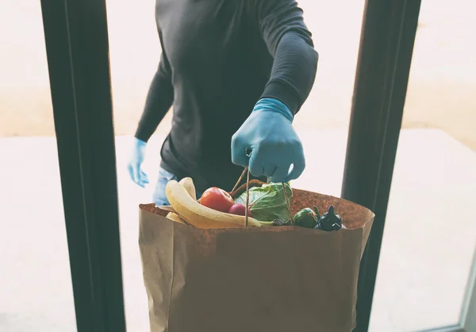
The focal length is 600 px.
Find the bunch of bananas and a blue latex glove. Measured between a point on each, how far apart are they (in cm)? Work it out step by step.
Bunch of bananas: pixel (198, 210), depth ≈ 102.2 cm
Blue latex glove: pixel (269, 143), depth ≈ 105.9 cm
Offset in the image plane ≈ 16.7 cm
Depth offset = 105.9 - 102.2 = 3.7 cm
Total distance = √(offset in the image plane² + depth offset²) = √(16.7² + 3.7²) = 17.1 cm
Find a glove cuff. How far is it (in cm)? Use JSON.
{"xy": [274, 107], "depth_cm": 110.3}
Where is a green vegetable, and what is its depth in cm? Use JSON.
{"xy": [268, 202], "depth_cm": 109.1}
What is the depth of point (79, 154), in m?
1.259
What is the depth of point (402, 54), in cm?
131.1
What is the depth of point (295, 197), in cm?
115.4
